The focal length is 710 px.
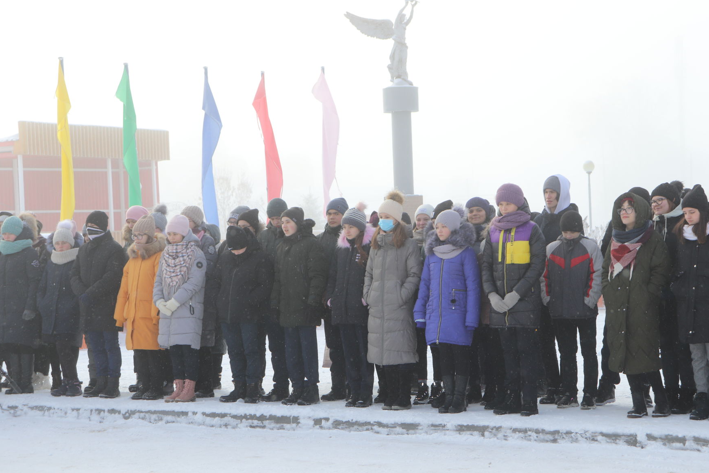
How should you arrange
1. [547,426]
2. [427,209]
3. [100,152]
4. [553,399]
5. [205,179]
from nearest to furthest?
[547,426], [553,399], [427,209], [205,179], [100,152]

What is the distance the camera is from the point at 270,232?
284 inches

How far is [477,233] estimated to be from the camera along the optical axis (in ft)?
20.8

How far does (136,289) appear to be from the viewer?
23.1 ft

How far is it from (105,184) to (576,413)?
29761 mm

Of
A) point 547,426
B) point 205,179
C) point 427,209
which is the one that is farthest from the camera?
point 205,179

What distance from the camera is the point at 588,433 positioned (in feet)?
16.7

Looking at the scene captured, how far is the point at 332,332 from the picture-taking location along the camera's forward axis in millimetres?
6756

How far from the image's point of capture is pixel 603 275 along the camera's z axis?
5.65 metres

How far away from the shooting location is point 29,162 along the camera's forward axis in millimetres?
30161

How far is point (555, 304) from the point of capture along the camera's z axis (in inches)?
230

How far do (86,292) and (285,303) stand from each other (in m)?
2.14

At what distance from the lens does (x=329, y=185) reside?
52.4 ft

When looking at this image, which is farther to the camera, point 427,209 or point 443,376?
point 427,209

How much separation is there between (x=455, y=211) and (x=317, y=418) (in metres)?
2.14

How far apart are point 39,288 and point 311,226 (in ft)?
10.3

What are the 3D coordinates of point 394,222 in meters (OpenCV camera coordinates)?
(0.34, -0.12, 6.20)

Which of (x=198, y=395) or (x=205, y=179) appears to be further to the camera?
(x=205, y=179)

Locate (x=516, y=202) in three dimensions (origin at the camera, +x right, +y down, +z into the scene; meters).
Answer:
(1.34, -0.28, 5.88)

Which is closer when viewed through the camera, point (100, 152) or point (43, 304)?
point (43, 304)

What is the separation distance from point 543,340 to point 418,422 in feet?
4.76

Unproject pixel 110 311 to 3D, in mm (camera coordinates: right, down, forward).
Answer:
(-2462, 760, 7261)

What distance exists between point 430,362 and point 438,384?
3.06 m
